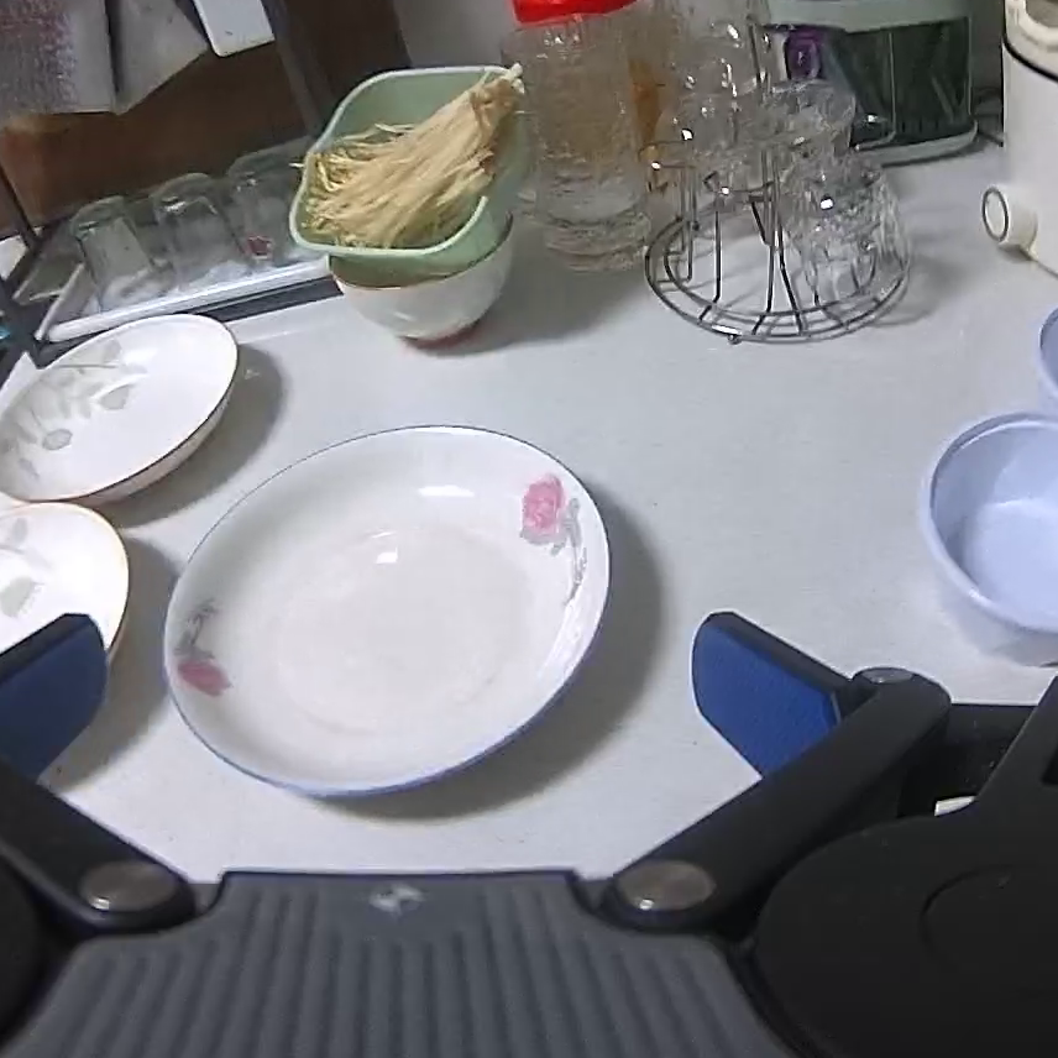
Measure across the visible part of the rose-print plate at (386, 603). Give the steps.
Actual size ≈ 19.8 cm
Edges: (171, 699), (604, 525)
Apparent size = √((604 − 171)² + (699 − 525)²) = 467 px
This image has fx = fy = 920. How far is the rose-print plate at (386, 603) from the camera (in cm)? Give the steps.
Depth = focal length × actual size / apparent size = 920 × 19.8 / 467 = 39.0 cm
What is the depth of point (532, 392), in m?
0.52
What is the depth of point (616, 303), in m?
0.56
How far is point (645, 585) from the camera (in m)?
0.39
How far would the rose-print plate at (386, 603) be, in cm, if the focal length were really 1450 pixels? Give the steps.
Depth = focal length × actual size / apparent size = 1450 × 19.8 / 467 = 61.5 cm
